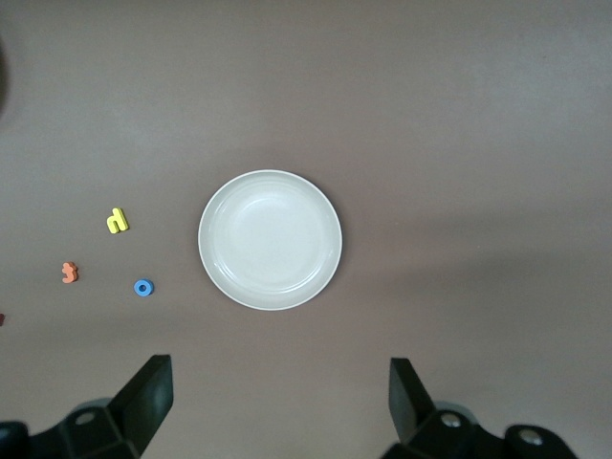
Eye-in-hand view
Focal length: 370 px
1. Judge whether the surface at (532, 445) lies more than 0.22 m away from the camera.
No
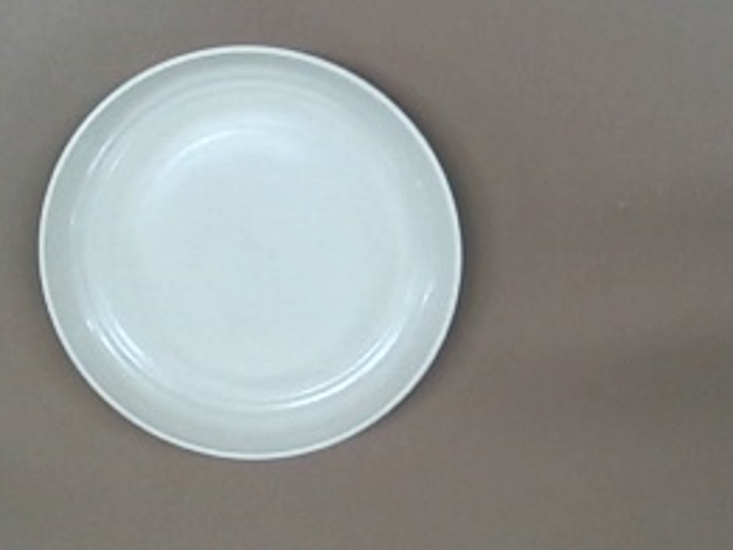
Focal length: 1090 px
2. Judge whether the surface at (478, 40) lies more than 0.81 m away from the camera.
No
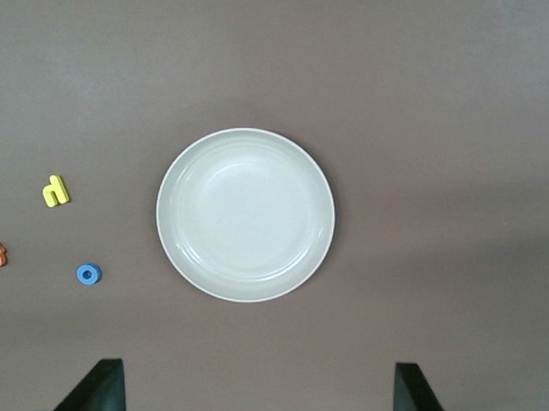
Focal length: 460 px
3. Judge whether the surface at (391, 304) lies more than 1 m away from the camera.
No
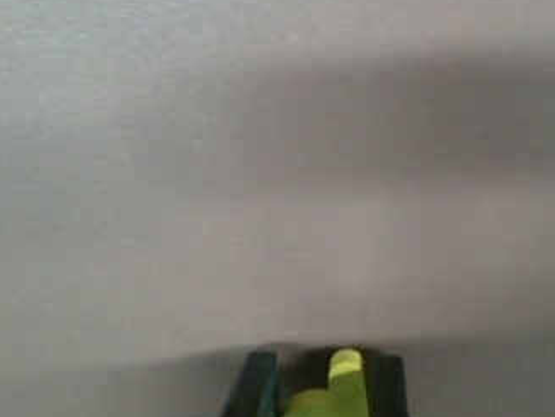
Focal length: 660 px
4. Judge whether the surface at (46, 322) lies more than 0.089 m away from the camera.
Yes
